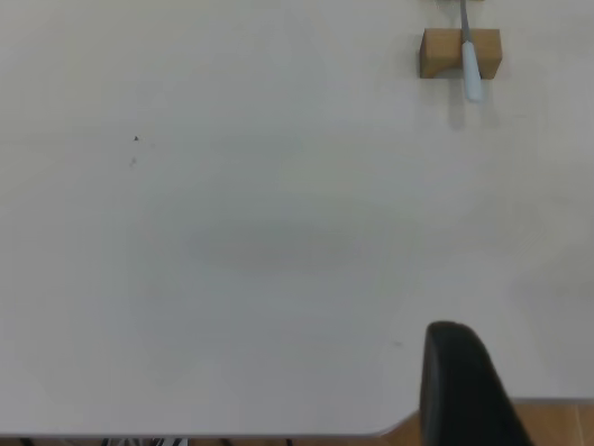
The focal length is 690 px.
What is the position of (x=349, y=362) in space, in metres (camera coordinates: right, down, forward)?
(0.036, 0.096, 0.477)

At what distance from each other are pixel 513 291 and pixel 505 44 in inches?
8.82

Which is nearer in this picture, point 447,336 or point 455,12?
point 447,336

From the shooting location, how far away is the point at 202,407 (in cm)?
46.4

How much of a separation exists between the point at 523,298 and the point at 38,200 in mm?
369

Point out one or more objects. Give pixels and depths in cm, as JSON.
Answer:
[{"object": "spoon", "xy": [468, 49], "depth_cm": 55.1}]

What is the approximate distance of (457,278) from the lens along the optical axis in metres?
0.502

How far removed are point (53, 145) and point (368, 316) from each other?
285 mm

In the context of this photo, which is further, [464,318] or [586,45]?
[586,45]

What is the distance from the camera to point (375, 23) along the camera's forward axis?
0.603m

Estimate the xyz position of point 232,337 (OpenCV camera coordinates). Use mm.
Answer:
(-45, 81, 484)

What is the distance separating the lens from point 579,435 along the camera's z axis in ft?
4.074

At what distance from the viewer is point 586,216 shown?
52.3 cm

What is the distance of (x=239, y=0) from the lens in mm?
616

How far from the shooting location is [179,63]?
1.922 ft

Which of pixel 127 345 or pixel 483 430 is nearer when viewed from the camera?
pixel 483 430

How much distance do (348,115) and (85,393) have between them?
292 mm

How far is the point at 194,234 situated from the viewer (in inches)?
20.41
